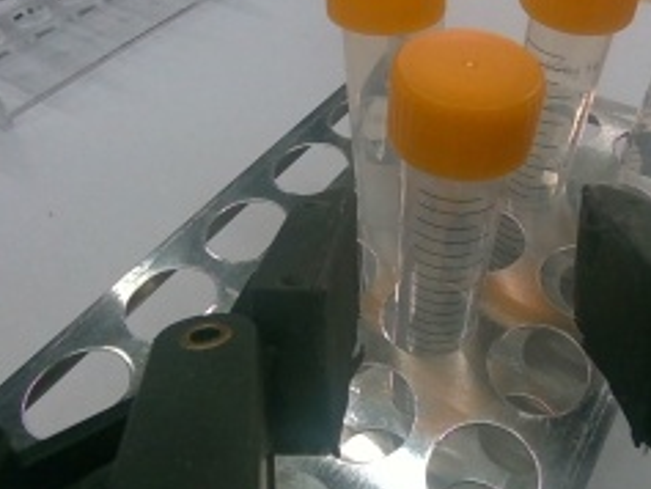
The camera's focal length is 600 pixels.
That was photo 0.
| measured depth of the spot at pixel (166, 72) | 0.321 m. |
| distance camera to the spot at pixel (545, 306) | 0.113 m. |
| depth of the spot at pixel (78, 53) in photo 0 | 0.336 m. |
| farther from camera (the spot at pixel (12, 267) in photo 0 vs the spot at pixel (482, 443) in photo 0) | The spot at pixel (12, 267) in photo 0. |
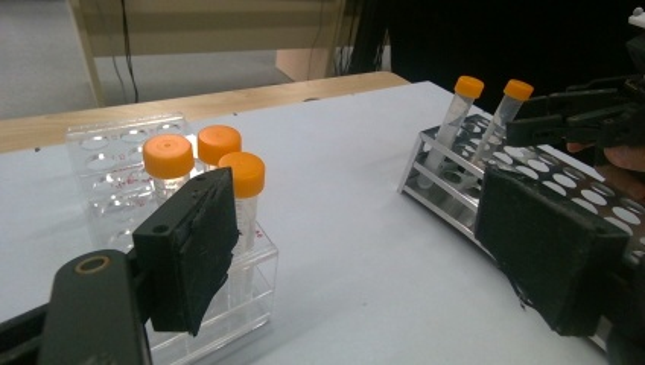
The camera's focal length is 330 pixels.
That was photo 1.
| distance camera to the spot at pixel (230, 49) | 1.553 m. |
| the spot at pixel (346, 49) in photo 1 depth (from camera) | 1.841 m. |
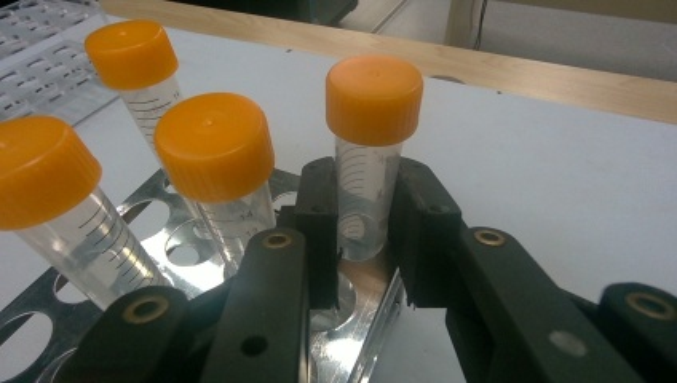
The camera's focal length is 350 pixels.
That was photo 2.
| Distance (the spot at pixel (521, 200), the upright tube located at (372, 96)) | 0.182 m. |
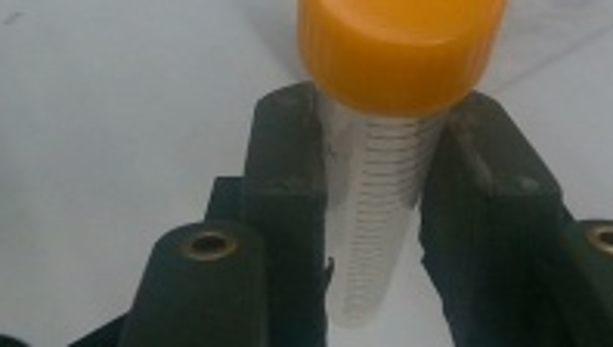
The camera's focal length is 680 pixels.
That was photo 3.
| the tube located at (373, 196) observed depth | 0.095 m. |
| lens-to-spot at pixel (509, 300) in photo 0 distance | 0.116 m. |
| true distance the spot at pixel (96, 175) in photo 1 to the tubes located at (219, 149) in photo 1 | 0.099 m. |
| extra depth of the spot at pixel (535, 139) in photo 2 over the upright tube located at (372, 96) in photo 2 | 0.181 m. |
